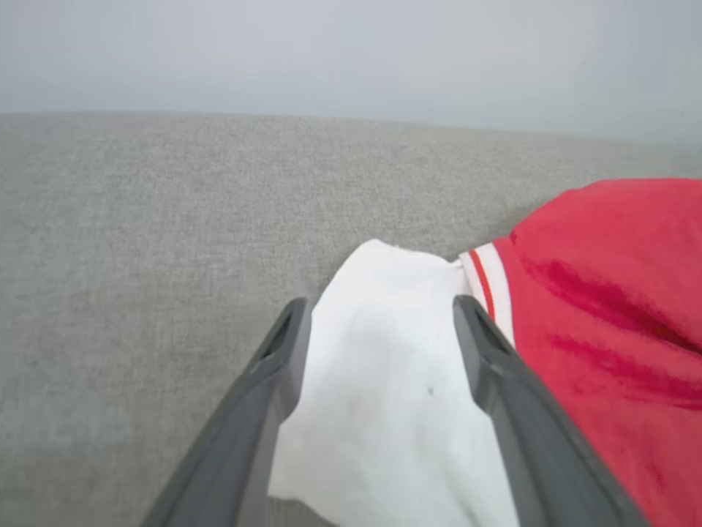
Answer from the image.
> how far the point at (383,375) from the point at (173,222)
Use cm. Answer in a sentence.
The distance from the point at (383,375) to the point at (173,222) is 14.7 centimeters.
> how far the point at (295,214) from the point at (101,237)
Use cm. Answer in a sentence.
The distance from the point at (295,214) to the point at (101,237) is 10.3 centimeters.
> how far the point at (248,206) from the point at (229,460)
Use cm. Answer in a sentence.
The distance from the point at (248,206) to the point at (229,460) is 17.9 centimeters.
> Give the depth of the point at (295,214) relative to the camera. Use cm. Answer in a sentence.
The distance between the camera and the point at (295,214) comes out to 22.2 centimeters.
